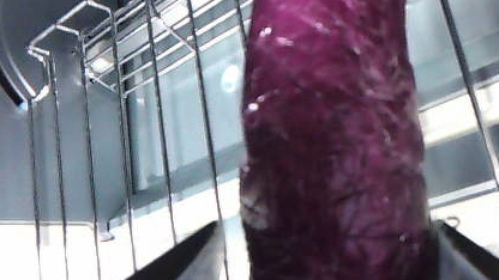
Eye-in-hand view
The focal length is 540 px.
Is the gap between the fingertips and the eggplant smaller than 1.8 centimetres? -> No.
